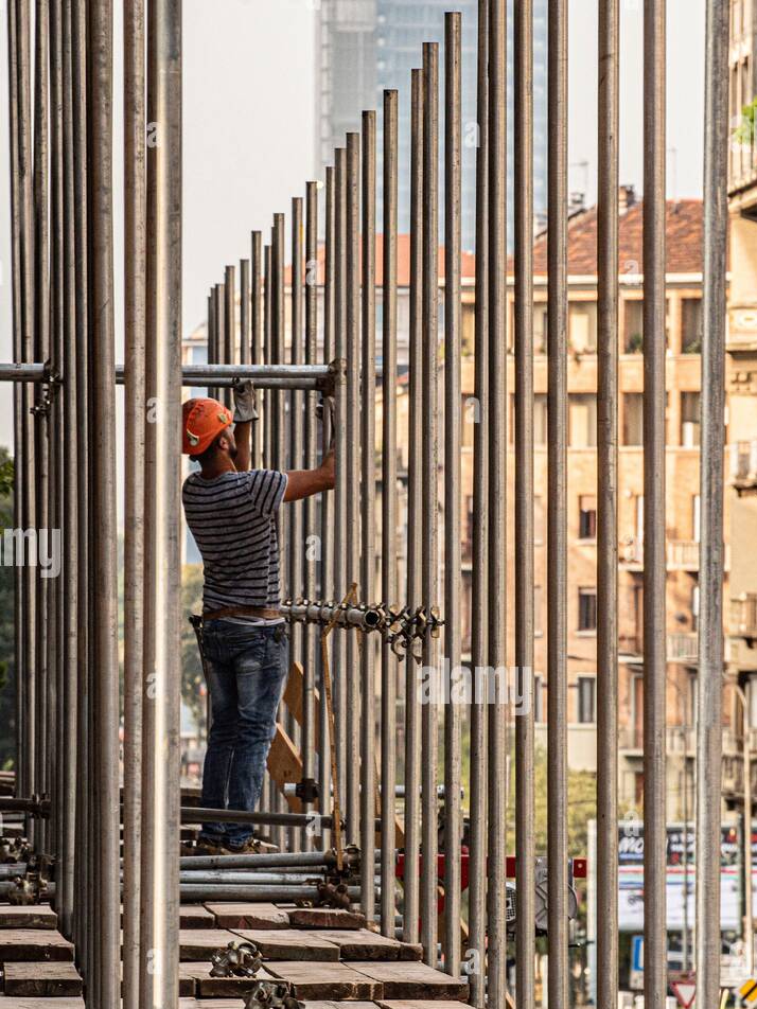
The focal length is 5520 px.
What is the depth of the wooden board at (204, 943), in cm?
1596.7
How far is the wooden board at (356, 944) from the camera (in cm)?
1717.5
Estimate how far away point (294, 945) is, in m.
16.548
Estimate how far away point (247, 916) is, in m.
17.726
